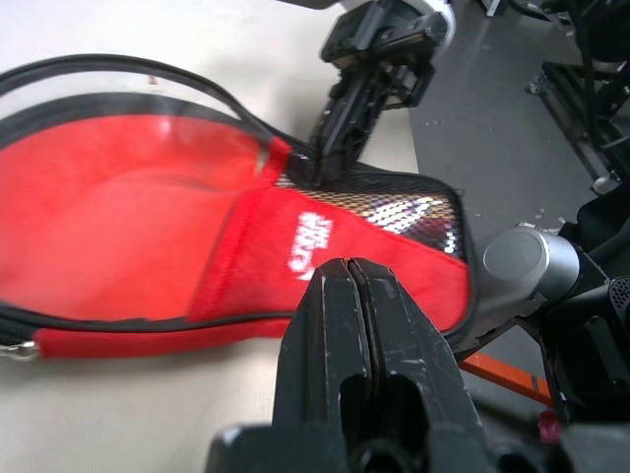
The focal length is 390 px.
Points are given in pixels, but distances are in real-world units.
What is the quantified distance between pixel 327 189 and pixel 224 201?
0.201ft

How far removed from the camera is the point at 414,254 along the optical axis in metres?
0.206

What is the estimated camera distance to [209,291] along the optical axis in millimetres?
171

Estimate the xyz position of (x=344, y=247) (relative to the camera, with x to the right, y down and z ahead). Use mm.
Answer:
(15, 5, 198)

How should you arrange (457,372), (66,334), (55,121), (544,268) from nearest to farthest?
1. (457,372)
2. (66,334)
3. (55,121)
4. (544,268)

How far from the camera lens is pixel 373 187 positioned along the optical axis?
0.234 m

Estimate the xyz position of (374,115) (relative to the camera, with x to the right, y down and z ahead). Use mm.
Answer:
(35, -73, 230)

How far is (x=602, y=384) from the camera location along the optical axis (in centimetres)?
26.5

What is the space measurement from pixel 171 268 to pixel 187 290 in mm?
14

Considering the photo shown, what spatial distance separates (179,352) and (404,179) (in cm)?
16.0

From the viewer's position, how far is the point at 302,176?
231 mm

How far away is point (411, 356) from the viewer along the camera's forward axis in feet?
0.207

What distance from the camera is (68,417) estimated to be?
0.146m

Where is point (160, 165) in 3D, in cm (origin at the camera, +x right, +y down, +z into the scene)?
(-8.4, -4.0, 21.1)

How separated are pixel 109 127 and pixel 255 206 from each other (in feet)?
0.306

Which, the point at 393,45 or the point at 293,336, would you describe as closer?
the point at 293,336

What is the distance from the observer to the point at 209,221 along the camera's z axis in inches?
7.66

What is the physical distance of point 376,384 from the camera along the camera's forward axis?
62 millimetres

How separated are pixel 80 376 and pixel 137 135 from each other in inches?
5.01

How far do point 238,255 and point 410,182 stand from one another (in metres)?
0.118

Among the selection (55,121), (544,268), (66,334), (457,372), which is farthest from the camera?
(544,268)

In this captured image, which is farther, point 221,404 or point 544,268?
point 544,268
